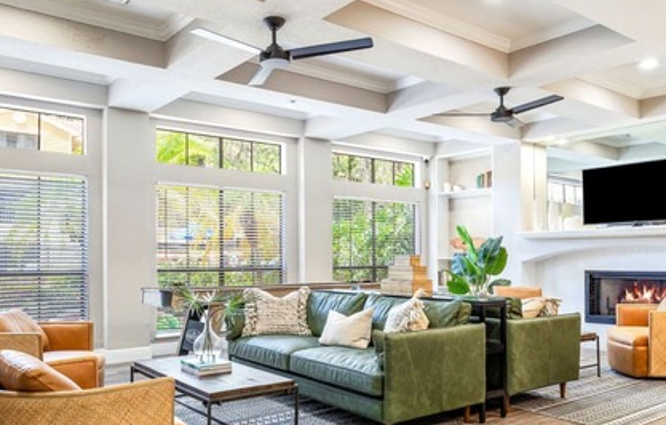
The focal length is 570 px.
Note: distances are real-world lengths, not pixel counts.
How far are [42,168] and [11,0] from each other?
225cm

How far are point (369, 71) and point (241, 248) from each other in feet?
9.89

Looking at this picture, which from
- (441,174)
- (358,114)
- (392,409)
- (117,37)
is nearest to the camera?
(392,409)

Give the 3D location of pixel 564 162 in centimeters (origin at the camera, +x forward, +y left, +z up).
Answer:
(983, -389, 83)

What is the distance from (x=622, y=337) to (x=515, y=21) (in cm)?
340

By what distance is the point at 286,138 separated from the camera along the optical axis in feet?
27.3

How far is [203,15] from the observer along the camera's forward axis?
13.6ft

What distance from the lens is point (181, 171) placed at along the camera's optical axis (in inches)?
286

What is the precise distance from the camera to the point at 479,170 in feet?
33.1

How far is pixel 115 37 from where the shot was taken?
503 cm

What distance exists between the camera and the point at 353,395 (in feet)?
13.0

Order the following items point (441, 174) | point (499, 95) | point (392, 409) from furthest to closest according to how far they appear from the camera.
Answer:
point (441, 174), point (499, 95), point (392, 409)

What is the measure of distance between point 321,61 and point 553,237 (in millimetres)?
4308

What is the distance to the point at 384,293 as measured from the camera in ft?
18.8

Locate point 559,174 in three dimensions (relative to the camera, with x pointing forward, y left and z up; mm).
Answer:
(9974, -3867, 627)

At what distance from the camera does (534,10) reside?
4.85 meters

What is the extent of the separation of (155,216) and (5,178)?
1677mm

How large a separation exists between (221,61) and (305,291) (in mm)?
2339

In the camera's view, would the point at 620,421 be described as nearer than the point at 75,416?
No

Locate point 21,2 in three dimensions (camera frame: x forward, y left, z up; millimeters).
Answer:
(4486, 2445, 1642)

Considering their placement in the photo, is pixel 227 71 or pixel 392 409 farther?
pixel 227 71

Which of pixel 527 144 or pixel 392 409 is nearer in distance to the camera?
pixel 392 409

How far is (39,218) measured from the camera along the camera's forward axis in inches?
247
